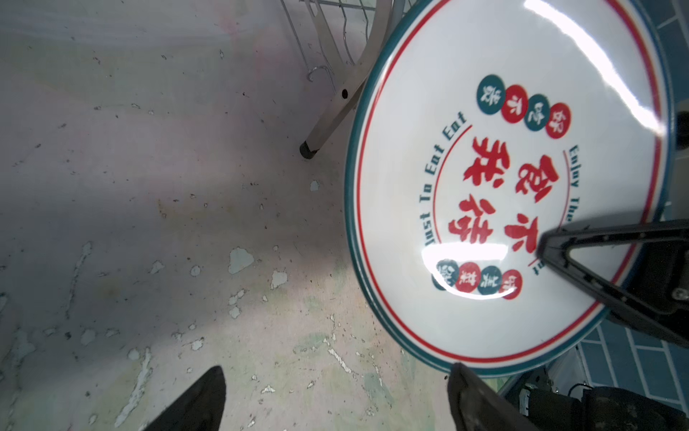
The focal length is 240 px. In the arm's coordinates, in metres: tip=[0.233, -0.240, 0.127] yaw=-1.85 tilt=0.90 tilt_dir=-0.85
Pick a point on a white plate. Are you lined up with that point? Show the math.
White plate: at (513, 132)
Going straight down, the gripper lands at: (253, 333)
Offset right in the picture ≈ 0.089 m
Offset up in the picture ≈ 0.108 m
Picture right, in the arm's axes = (cos(yaw), sin(yaw)) = (cos(-1.85), sin(-1.85)) = (-0.276, -0.961)
Picture up, in the arm's axes = (-sin(yaw), cos(yaw)) = (0.961, -0.276)
Move = offset right × picture right + offset up × picture up = 0.089 × (-0.276, -0.961) + 0.108 × (0.961, -0.276) = (0.079, -0.115) m
Goal = tip + move = (0.233, -0.240) + (0.079, -0.115) = (0.312, -0.355) m
Distance to move = √(0.079² + (-0.115)²) = 0.140 m
Lined up (within 0.02 m)? 0.140 ≥ 0.02, so no
